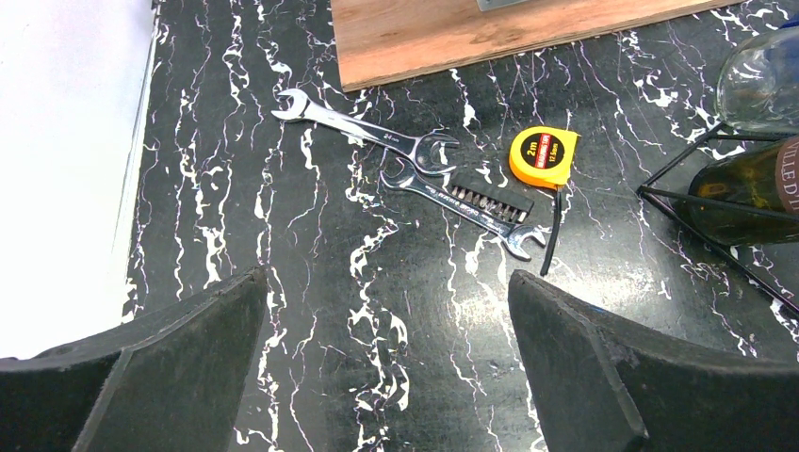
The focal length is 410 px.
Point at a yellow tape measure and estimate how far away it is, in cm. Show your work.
Pixel: (542, 146)
Edges: (511, 150), (571, 162)
Apparent span = sqrt((571 - 511)^2 + (162 - 150)^2) = 61 px
Real span: about 5.5 cm
Depth = focal length * real span / apparent span = 410 * 5.5 / 61 = 37.0 cm
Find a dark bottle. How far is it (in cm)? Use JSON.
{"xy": [753, 179], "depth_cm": 28.8}
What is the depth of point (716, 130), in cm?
37.9
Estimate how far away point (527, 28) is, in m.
0.446
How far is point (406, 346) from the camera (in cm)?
35.5
